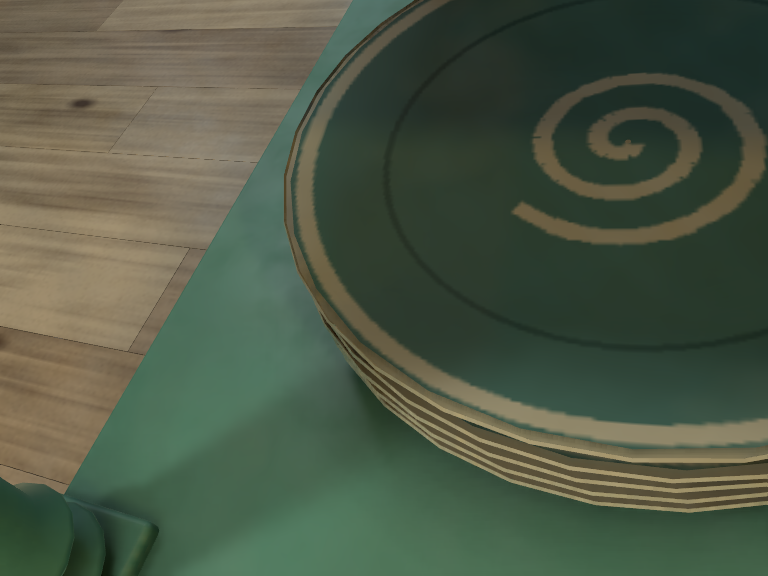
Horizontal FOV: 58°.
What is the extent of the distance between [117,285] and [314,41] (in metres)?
0.589

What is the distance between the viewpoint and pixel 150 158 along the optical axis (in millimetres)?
1175

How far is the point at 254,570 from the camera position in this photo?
0.776 ft

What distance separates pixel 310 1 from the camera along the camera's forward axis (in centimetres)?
136.8

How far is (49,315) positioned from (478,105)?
0.893m

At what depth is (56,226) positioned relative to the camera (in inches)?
44.19

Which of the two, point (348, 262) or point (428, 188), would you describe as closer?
point (348, 262)

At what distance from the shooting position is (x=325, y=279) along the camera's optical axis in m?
0.233

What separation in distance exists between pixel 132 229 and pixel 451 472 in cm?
94.3

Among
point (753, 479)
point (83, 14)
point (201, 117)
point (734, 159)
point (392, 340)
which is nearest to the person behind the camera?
point (753, 479)

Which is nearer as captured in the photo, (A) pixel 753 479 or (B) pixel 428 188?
(A) pixel 753 479

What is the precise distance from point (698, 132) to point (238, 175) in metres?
0.919

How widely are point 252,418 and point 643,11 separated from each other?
0.781 ft

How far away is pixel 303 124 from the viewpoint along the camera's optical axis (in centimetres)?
28.7

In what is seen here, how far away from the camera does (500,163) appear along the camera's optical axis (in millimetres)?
263

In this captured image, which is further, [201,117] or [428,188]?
[201,117]

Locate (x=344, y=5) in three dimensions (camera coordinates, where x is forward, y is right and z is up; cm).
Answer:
(132.9, -7.6, 54.5)

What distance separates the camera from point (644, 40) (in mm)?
286

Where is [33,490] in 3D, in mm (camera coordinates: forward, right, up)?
(229, -117, -67)

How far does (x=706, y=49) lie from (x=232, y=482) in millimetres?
251

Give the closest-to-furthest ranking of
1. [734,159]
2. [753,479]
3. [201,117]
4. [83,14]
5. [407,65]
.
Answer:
1. [753,479]
2. [734,159]
3. [407,65]
4. [201,117]
5. [83,14]

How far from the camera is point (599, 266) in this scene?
22.4 centimetres

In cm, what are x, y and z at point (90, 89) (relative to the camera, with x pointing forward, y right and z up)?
(136.1, -58.0, 39.2)
